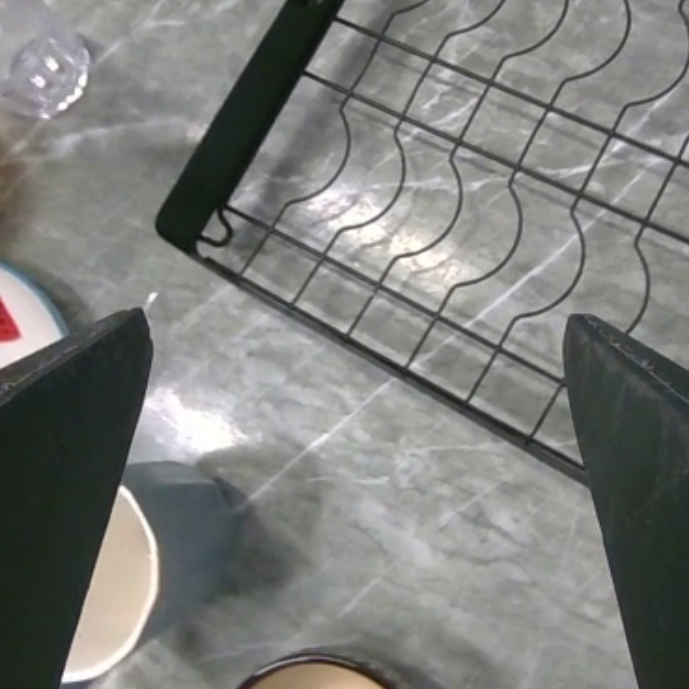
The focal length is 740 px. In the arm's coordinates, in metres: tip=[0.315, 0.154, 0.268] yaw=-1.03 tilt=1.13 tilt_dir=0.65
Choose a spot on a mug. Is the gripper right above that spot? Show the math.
Mug: at (167, 549)
Where the gripper would land: (478, 386)
Offset right in the picture ≈ -0.121 m
Offset up in the picture ≈ -0.071 m
Picture right, in the arm's axes = (cos(yaw), sin(yaw)) = (cos(-1.03), sin(-1.03)) = (0.515, -0.857)
Picture up, in the arm's axes = (-sin(yaw), cos(yaw)) = (0.857, 0.515)
Move = offset right × picture right + offset up × picture up = -0.121 × (0.515, -0.857) + (-0.071) × (0.857, 0.515) = (-0.123, 0.067) m
New position = tip + move = (0.315, 0.154) + (-0.123, 0.067) = (0.192, 0.221) m
Length of the move = √((-0.123)² + 0.067²) = 0.140 m
Lined up (within 0.02 m)? 0.140 ≥ 0.02, so no
